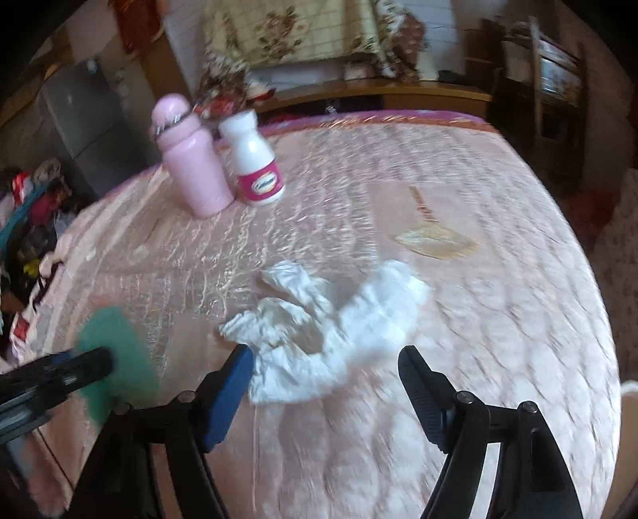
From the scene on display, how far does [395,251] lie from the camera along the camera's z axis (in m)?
0.193

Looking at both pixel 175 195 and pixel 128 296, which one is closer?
pixel 128 296

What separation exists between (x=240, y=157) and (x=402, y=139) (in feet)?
0.827

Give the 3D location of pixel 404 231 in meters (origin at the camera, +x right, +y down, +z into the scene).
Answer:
(0.072, -0.044, 0.204)

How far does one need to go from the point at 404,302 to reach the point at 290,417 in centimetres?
9.8

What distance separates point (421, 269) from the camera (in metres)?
0.177

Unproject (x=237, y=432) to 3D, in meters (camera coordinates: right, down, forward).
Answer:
(-0.056, 0.098, 0.130)

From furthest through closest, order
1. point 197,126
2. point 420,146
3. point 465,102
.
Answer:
point 465,102 > point 420,146 > point 197,126

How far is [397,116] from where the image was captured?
1.308 ft

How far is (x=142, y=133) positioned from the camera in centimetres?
133.8

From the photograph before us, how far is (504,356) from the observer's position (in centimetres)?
12.2

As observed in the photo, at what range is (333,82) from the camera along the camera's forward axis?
3.518 feet

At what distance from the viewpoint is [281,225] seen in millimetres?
243

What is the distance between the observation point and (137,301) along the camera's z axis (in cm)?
22.8

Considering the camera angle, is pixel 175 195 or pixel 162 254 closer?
pixel 162 254

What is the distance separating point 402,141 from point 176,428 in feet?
1.339

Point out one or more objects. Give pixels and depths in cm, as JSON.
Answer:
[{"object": "crumpled white tissue", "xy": [319, 315], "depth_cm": 13.8}]

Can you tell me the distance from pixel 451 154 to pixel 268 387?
353 millimetres
